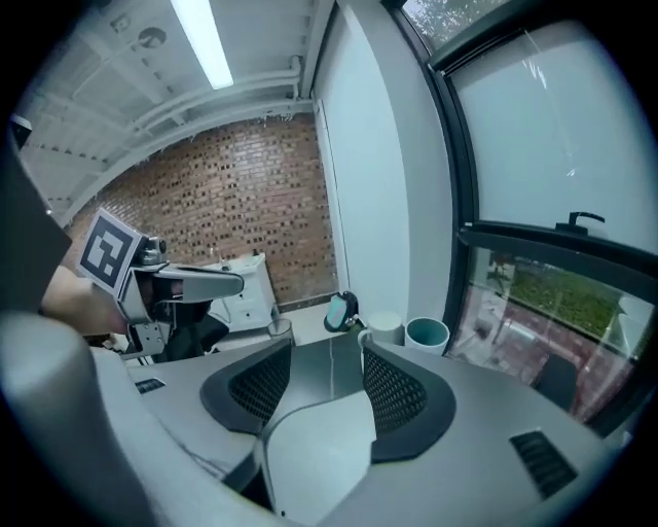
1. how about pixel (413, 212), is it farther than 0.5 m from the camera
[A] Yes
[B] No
A
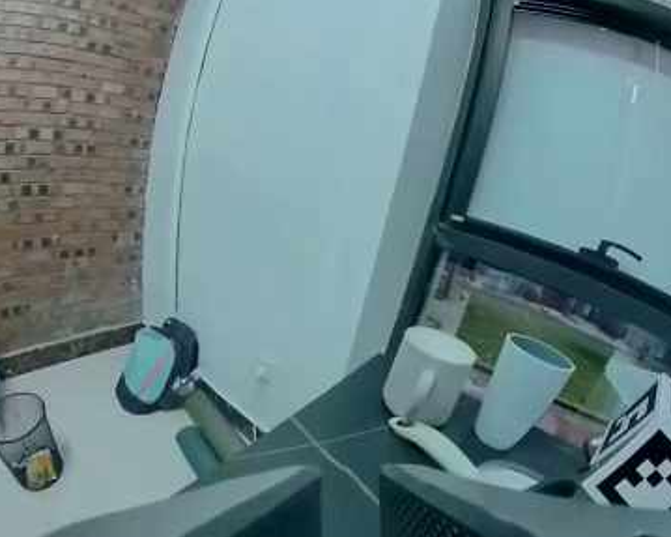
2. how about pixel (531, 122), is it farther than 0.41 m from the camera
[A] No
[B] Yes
B
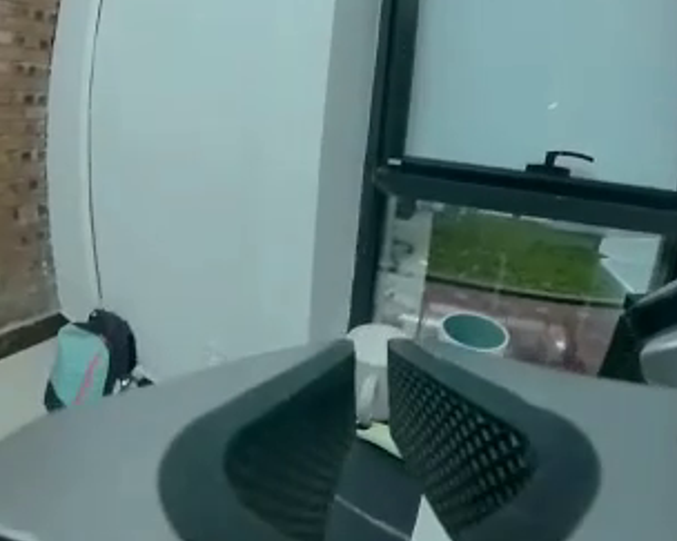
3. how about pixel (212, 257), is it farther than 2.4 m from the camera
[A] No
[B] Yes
A
